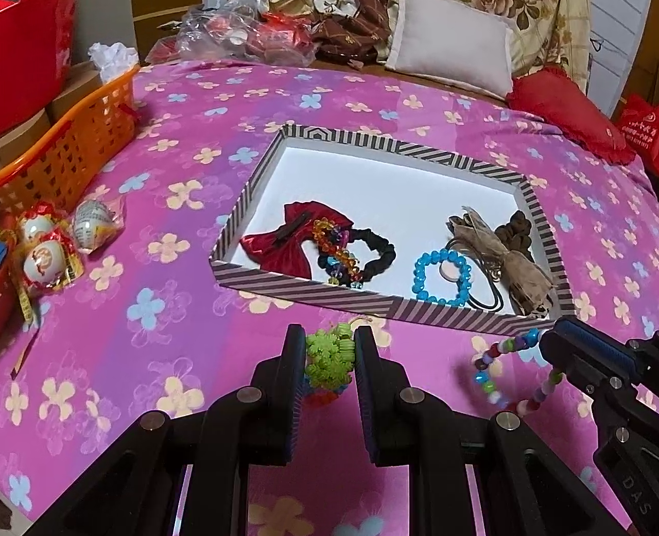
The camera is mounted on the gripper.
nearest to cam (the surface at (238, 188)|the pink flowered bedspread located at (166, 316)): the pink flowered bedspread located at (166, 316)
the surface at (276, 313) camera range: 25.7 centimeters
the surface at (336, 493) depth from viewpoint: 17.4 centimeters
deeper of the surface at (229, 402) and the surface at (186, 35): the surface at (186, 35)
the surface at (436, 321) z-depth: 24.8 centimeters
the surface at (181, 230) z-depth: 30.3 centimeters
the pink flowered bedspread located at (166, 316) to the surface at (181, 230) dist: 10.1 centimeters
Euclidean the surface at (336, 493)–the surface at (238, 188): 31.3 centimeters
